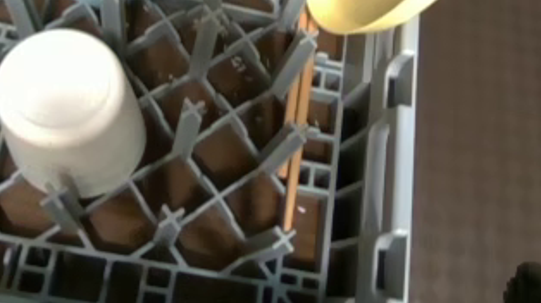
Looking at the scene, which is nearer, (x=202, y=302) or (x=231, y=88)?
(x=202, y=302)

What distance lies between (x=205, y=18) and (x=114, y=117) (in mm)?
92

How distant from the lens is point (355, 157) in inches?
13.66

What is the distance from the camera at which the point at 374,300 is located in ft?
0.915

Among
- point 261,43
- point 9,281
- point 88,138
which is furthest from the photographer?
point 261,43

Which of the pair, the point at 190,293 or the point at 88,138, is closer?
the point at 88,138

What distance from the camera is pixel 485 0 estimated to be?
43.6 centimetres

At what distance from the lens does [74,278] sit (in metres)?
0.321

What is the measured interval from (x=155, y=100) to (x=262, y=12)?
96mm

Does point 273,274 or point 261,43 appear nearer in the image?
point 273,274

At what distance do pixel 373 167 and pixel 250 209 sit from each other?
0.279ft

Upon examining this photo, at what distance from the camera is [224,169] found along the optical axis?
358mm

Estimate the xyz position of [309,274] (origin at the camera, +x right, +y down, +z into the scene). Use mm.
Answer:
(22, 72, 341)

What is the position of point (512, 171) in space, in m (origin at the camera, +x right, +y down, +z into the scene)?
(0.170, 0.013, 0.403)

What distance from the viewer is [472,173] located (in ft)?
1.297

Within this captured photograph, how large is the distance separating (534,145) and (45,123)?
1.103 feet

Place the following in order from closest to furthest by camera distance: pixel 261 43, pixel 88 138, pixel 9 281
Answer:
pixel 88 138
pixel 9 281
pixel 261 43

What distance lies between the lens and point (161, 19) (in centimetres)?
36.3

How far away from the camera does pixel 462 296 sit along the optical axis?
1.218 feet

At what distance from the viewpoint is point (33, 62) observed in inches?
9.57

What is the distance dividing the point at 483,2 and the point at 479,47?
0.041m

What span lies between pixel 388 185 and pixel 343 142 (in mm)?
81

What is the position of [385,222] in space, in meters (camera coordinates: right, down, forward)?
(0.056, 0.034, 0.283)
